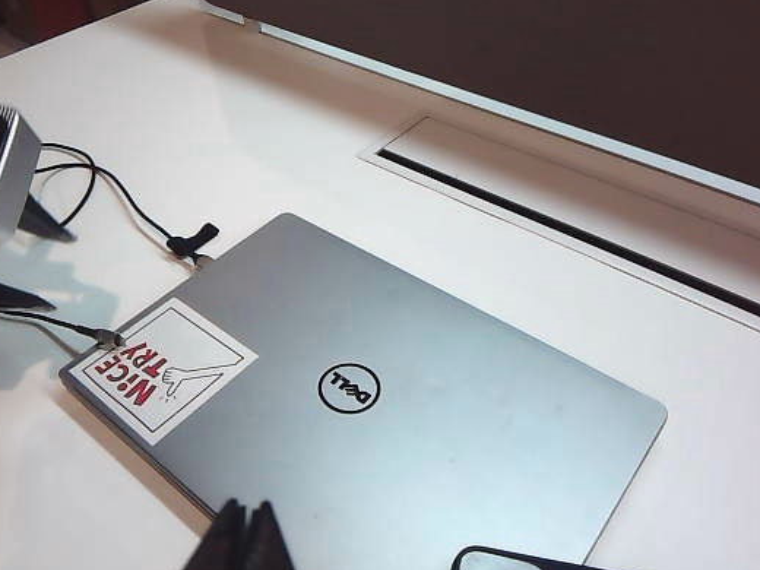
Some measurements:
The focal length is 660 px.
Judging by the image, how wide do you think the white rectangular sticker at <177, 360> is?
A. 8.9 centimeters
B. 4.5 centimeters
A
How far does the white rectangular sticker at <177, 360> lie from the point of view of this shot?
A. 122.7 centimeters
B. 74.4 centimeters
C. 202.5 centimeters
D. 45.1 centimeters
D
